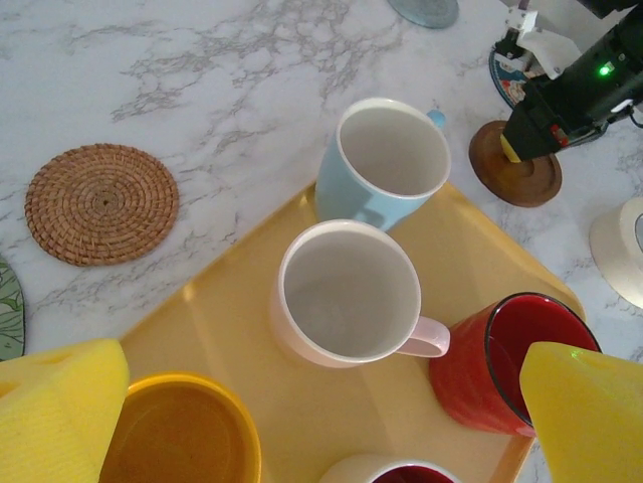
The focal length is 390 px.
If the robot picked up the pink cup located at (347, 291), which horizontal direction would it need to carry it to reach the yellow cup located at (176, 435)?
Left.
The yellow cup located at (176, 435) remains still. In the picture, must the pink cup located at (347, 291) travel down or up to get to it?
Down.
